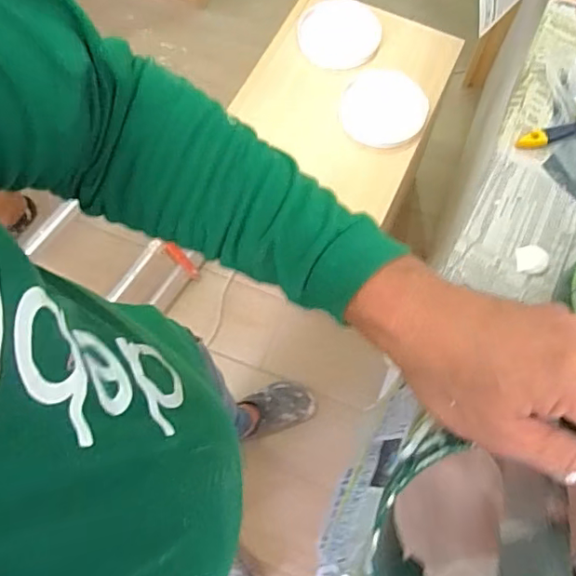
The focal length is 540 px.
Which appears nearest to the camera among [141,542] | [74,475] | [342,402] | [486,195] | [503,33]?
[74,475]

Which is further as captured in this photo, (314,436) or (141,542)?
(314,436)

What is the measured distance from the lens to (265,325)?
4.891 ft

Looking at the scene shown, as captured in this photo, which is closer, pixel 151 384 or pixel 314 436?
pixel 151 384

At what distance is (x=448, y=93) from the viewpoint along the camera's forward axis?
179.6 centimetres

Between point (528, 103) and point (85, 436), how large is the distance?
0.672 m

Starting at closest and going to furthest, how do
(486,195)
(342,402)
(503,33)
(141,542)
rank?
(141,542) → (486,195) → (342,402) → (503,33)

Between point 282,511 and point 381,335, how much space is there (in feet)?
3.947

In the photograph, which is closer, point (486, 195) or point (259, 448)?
point (486, 195)

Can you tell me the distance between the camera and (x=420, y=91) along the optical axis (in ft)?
3.421

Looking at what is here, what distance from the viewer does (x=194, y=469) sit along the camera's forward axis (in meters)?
0.337

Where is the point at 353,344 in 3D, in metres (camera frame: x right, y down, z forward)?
(0.179, 0.146, 1.425)

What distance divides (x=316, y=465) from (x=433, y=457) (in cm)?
113.5

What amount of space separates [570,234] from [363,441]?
14.01 inches

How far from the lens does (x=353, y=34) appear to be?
3.649ft

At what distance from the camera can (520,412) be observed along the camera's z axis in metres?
0.253

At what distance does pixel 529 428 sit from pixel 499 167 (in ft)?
1.540

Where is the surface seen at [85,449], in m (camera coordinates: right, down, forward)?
(-0.088, 0.070, 0.248)

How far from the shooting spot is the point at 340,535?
594 mm

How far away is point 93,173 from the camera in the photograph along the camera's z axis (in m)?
0.312

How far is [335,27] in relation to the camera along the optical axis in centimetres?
112.0

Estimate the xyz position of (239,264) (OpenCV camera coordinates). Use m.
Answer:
(-0.027, -0.015, 0.323)

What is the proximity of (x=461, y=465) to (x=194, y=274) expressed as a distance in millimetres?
1131
